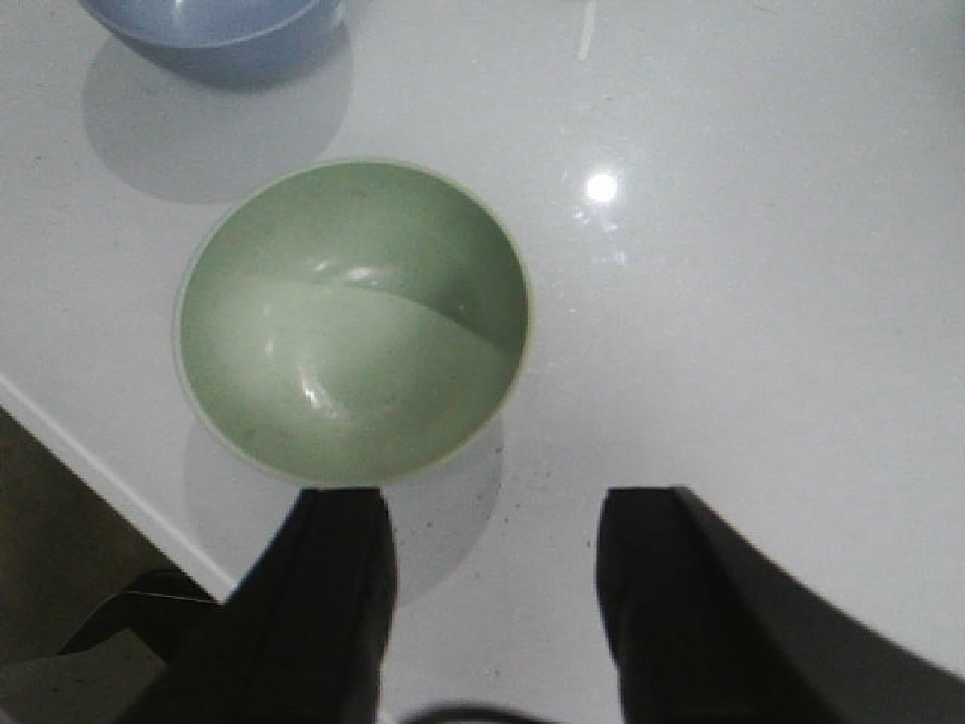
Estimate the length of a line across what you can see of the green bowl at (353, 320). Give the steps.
True span ≈ 12.9 cm
Edges: (175, 322), (528, 322)
Span in the image = 528 - 175 = 353 px
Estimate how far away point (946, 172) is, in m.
0.36
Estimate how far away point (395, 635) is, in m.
0.30
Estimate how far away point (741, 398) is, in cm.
32.7
